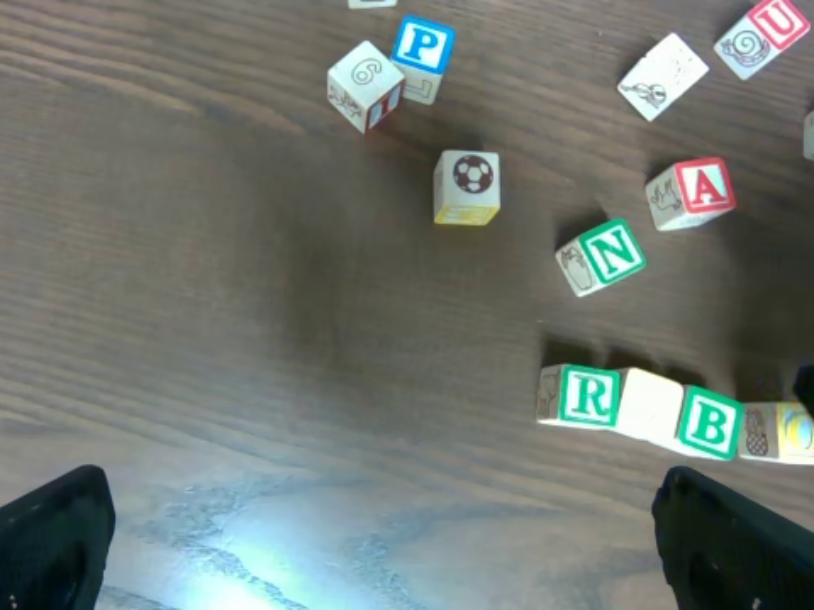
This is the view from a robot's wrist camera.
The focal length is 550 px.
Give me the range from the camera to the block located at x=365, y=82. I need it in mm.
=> Around 289 mm
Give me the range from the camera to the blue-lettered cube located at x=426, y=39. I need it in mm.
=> Around 296 mm
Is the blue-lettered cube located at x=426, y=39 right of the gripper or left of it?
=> Right
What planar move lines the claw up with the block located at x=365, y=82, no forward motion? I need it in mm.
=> Left by 7 mm and up by 51 mm
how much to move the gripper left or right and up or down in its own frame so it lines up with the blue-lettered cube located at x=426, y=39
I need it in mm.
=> Right by 26 mm and up by 71 mm
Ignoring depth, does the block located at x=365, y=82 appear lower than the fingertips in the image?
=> No
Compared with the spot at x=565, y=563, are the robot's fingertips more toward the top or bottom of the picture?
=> Top
